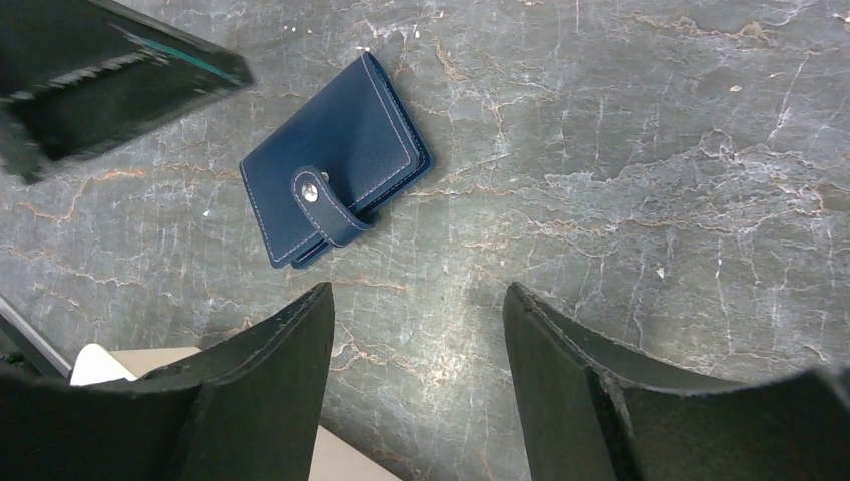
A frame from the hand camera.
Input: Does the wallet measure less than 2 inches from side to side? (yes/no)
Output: no
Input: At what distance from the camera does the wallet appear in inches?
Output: 8.7
